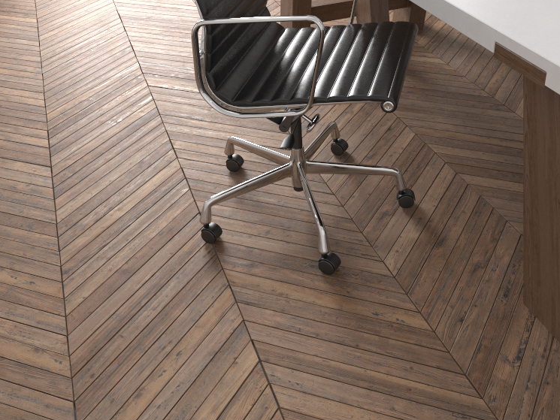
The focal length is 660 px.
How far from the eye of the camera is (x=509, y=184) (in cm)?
223

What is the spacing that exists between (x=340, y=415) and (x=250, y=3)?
3.76 ft

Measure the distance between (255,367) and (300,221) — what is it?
0.58 m

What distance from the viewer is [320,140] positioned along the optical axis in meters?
2.26

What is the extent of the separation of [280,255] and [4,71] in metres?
1.95

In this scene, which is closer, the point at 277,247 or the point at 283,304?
the point at 283,304

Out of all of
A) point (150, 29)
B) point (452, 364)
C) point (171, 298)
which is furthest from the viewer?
point (150, 29)

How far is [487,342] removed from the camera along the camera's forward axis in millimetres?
1704

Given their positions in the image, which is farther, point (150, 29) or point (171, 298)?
point (150, 29)

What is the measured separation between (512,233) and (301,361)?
80 cm

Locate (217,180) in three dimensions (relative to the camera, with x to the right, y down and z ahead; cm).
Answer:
(-22, -10, 236)

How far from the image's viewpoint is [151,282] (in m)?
1.96

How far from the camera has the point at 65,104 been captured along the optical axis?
2890 millimetres

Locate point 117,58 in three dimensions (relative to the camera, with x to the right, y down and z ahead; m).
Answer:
(-0.80, -0.74, 3.26)

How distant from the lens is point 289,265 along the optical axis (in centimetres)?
198

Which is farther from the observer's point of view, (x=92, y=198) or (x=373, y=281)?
(x=92, y=198)

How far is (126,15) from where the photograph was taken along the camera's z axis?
375cm

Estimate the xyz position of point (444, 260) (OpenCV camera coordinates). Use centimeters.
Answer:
(48, 15, 196)

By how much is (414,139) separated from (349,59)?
753 mm

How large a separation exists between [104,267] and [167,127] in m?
0.82

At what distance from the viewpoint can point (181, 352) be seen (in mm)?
1752

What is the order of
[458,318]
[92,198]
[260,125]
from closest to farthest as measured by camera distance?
[458,318], [92,198], [260,125]

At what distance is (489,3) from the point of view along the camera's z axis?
5.16 ft
